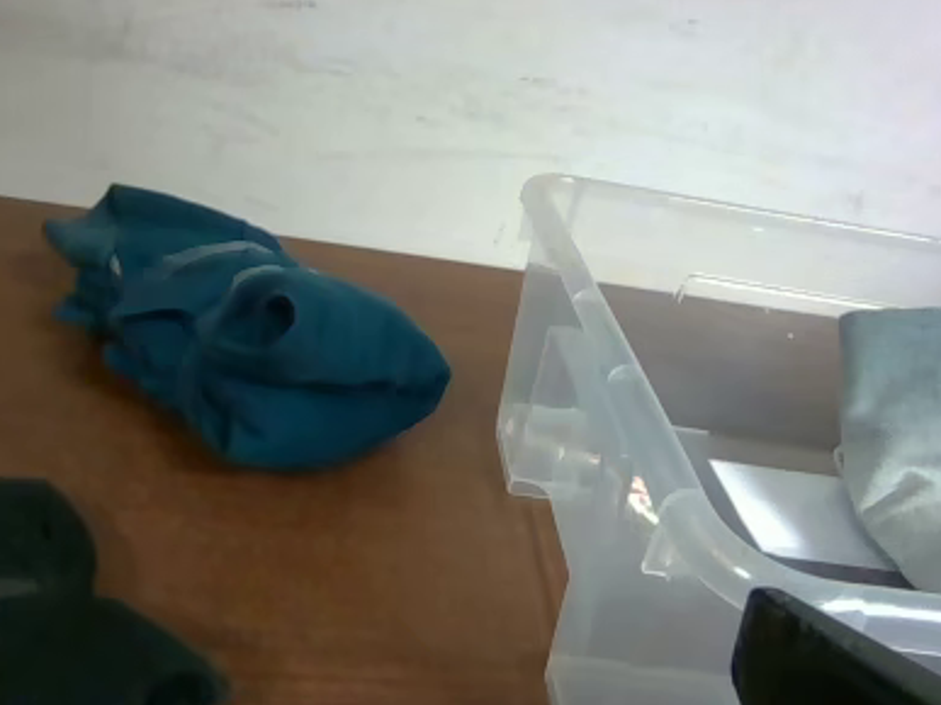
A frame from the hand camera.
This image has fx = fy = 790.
Relative to the end effector, the garment at x=295, y=368 falls on the left.
The distance separating the container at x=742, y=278 from the fingertips is 38.2 centimetres.
The camera is separated from the garment at x=295, y=368 by 36.0 centimetres.
